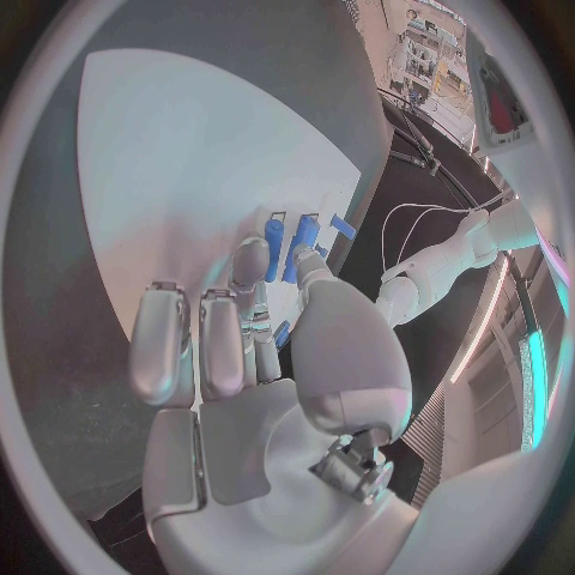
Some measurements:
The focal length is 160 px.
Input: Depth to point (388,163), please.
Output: about 20.5 in
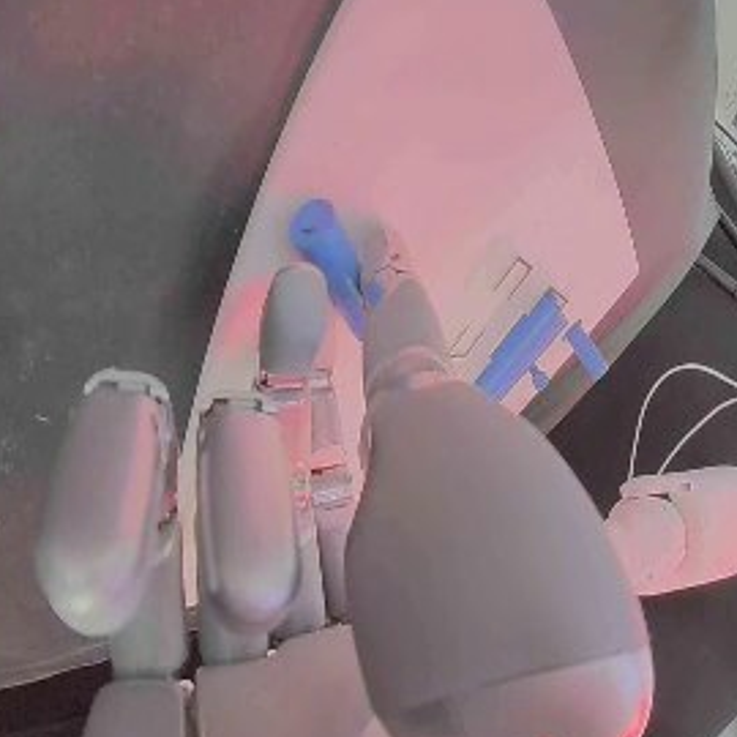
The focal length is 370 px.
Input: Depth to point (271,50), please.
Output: about 3.0 in
